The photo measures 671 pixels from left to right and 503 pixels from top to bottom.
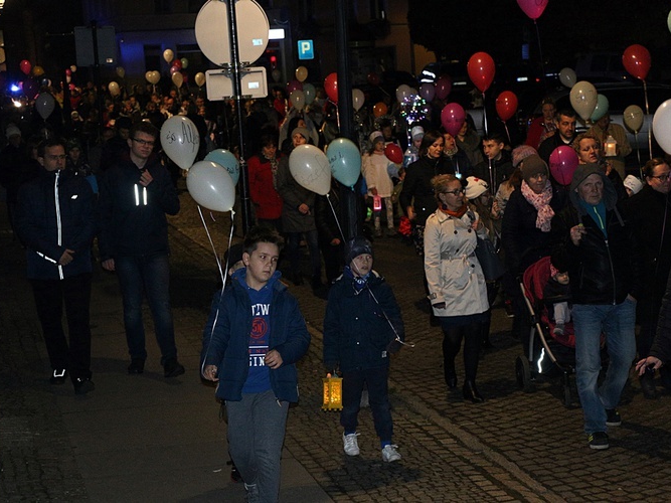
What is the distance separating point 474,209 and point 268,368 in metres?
4.45

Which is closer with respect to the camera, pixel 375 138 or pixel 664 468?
pixel 664 468

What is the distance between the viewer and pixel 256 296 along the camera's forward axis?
21.5 feet

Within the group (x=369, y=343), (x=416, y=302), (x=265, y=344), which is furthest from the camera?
(x=416, y=302)

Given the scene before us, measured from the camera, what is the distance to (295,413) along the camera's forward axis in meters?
9.32

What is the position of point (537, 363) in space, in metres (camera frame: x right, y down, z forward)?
(1.61, 0.89, 9.46)

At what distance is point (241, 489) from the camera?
7488 millimetres

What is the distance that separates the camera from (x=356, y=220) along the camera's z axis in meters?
9.67

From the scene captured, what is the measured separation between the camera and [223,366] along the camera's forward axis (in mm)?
6504

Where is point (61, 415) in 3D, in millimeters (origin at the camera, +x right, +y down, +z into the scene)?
(-2140, 1287, 9332)

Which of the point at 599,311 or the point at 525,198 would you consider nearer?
the point at 599,311

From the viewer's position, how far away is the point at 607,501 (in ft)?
23.1

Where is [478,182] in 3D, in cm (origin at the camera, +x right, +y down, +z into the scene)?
(132, -64, 1101)

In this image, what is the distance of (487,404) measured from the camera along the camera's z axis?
9338mm

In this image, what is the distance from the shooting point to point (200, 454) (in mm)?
8184

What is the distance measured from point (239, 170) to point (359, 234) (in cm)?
110

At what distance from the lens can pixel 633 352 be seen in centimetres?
822

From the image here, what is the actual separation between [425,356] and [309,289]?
3922mm

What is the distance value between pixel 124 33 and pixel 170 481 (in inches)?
2090

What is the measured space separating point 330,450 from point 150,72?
33.8 metres

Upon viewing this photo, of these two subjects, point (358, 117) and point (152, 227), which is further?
point (358, 117)

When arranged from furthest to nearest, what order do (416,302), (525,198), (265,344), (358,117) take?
(358,117)
(416,302)
(525,198)
(265,344)

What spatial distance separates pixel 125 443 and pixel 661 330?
398cm
